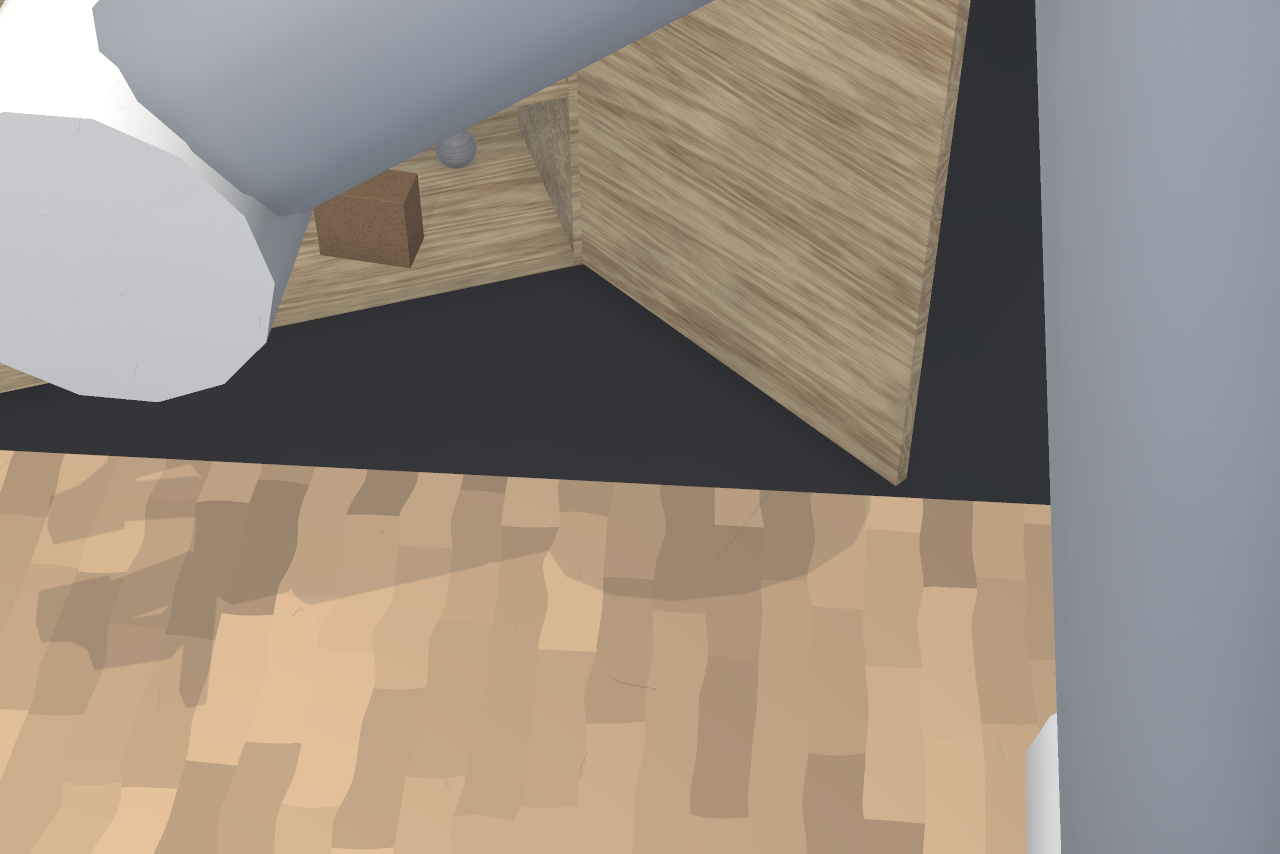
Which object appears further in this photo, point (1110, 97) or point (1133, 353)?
point (1133, 353)

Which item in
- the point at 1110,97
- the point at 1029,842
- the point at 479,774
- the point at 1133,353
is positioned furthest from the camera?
the point at 479,774

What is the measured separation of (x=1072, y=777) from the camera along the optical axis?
0.527m

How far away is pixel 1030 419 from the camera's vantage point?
1871mm

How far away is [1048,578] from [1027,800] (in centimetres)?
26.2

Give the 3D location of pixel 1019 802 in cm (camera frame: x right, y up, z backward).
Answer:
(14.5, -14.4, -78.6)

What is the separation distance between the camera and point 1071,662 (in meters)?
0.492

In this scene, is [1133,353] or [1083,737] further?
[1083,737]

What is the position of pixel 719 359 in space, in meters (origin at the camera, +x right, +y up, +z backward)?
(0.074, 0.063, -1.920)

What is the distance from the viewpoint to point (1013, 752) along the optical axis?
802 millimetres

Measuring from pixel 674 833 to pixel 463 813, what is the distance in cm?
8.1

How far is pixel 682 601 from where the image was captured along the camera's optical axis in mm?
855

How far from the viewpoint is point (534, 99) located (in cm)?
186.1

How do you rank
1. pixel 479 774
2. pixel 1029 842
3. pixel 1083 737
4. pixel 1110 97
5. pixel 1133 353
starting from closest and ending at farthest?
1. pixel 1110 97
2. pixel 1133 353
3. pixel 1083 737
4. pixel 1029 842
5. pixel 479 774

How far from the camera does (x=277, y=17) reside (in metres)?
0.419

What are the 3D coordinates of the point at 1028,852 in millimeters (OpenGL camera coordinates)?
(113, -124, -599)

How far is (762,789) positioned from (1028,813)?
0.196 m

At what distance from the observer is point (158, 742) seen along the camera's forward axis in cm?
80.7

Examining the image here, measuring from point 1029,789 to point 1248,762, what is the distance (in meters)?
0.137

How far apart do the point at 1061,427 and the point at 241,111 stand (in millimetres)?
188

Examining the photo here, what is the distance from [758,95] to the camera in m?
1.671

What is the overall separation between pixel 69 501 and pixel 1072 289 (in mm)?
597

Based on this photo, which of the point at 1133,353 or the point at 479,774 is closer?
the point at 1133,353
